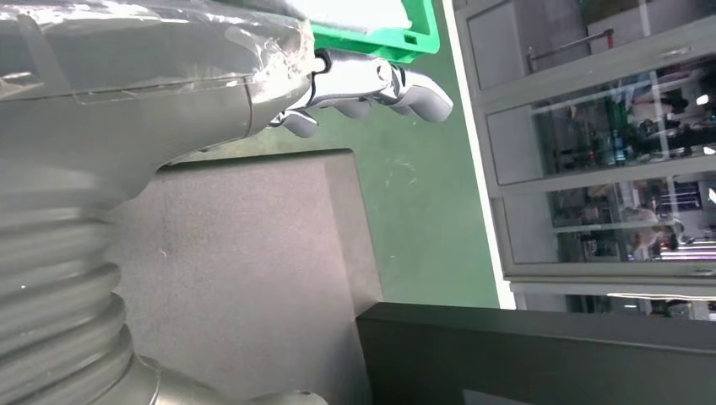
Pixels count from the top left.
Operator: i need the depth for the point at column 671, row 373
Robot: 180mm
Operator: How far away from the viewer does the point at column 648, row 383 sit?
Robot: 187mm
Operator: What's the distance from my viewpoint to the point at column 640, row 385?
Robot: 189mm
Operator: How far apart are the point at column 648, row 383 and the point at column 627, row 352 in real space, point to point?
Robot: 17mm
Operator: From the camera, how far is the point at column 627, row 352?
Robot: 190mm
